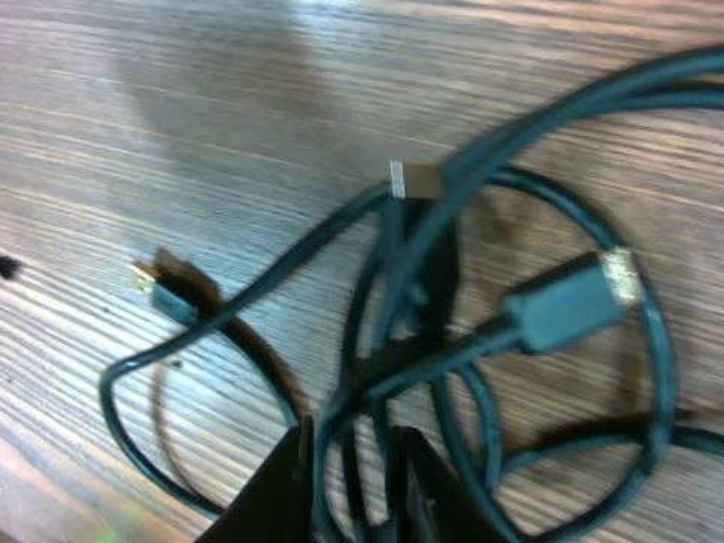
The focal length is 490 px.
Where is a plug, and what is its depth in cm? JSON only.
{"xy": [573, 300], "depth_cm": 9.8}
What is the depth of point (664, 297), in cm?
12.3
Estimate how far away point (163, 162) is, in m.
0.173
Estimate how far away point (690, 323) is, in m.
0.123
